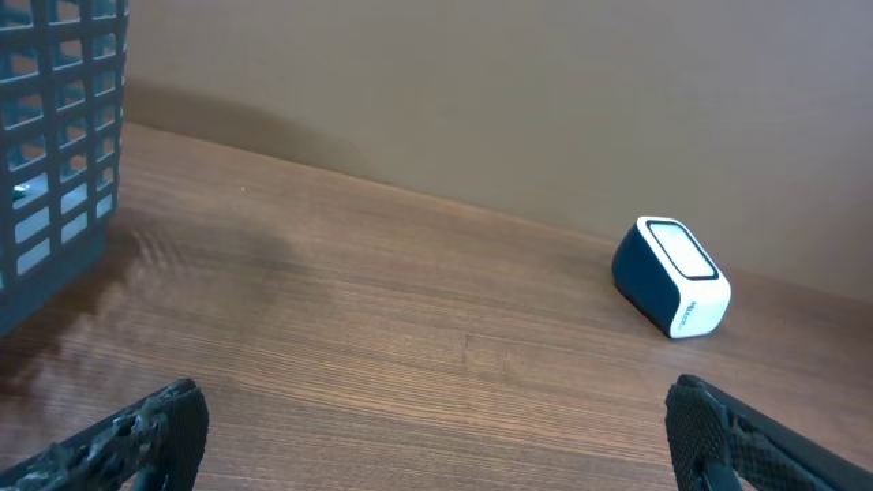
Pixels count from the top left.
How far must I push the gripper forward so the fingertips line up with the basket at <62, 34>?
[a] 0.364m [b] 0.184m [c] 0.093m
b
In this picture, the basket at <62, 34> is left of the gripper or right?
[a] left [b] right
a
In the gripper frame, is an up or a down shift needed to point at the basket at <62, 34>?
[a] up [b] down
a
